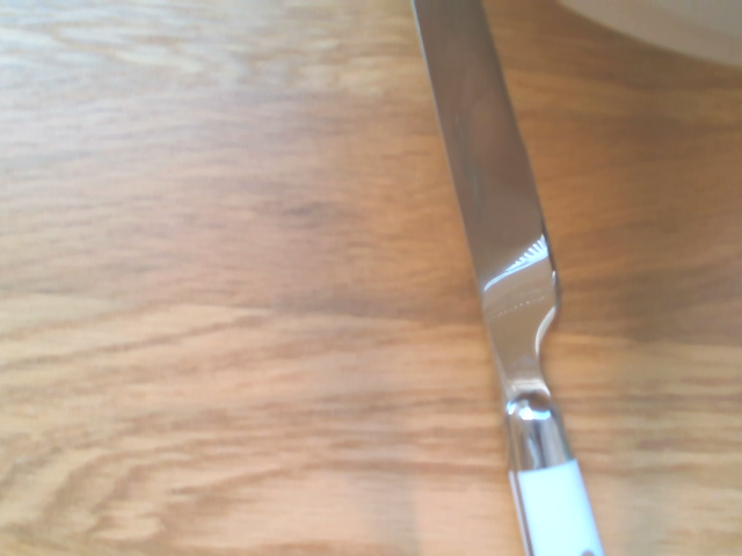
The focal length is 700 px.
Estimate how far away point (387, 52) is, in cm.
15.5
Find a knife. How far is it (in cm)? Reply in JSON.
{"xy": [488, 159], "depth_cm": 15.3}
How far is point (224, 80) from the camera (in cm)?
15.4
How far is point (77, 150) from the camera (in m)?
0.153
